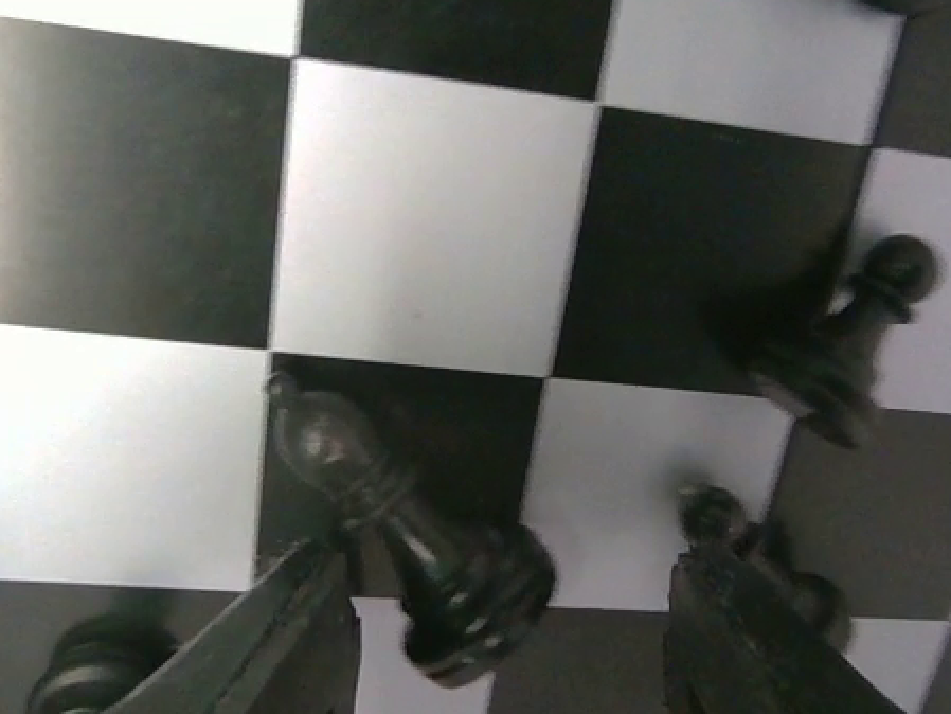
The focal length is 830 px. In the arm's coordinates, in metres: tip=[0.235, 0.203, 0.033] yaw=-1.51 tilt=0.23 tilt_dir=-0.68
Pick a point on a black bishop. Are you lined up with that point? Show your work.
Black bishop: at (418, 532)
Spot straight below the gripper: (509, 582)
Error right in the picture ≈ -0.010 m
Error up in the picture ≈ 0.010 m
Picture right, in the arm's axes = (cos(yaw), sin(yaw)) = (cos(-1.51), sin(-1.51)) = (0.061, -0.998)
Picture up, in the arm's axes = (-sin(yaw), cos(yaw)) = (0.998, 0.061)
Move = error right × picture right + error up × picture up = -0.010 × (0.061, -0.998) + 0.010 × (0.998, 0.061) = (0.009, 0.011) m
Goal = tip + move = (0.235, 0.203) + (0.009, 0.011) = (0.244, 0.214) m
Length of the move = √(0.009² + 0.011²) = 0.014 m
Lined up (within 0.02 m)? 0.014 < 0.02, so yes
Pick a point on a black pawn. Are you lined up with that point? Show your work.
Black pawn: at (829, 342)
Spot straight below the gripper: (509, 582)
Error right in the picture ≈ 0.035 m
Error up in the picture ≈ 0.029 m
Picture right, in the arm's axes = (cos(yaw), sin(yaw)) = (cos(-1.51), sin(-1.51)) = (0.061, -0.998)
Picture up, in the arm's axes = (-sin(yaw), cos(yaw)) = (0.998, 0.061)
Move = error right × picture right + error up × picture up = 0.035 × (0.061, -0.998) + 0.029 × (0.998, 0.061) = (0.031, -0.033) m
Goal = tip + move = (0.235, 0.203) + (0.031, -0.033) = (0.266, 0.170) m
Length of the move = √(0.031² + (-0.033)²) = 0.045 m
Lined up (within 0.02 m)? 0.045 ≥ 0.02, so no
